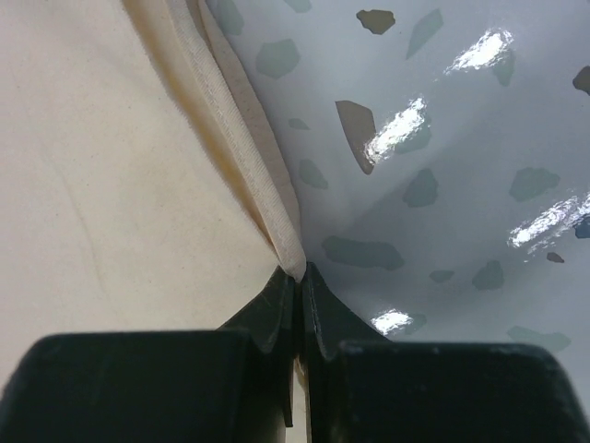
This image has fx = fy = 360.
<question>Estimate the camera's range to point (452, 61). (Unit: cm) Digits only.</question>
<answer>11.1</answer>
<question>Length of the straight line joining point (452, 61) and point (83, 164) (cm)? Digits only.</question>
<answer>17.0</answer>
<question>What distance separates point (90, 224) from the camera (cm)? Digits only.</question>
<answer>19.0</answer>
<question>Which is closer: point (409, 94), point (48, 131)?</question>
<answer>point (409, 94)</answer>
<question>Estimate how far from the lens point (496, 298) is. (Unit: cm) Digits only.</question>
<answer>12.7</answer>
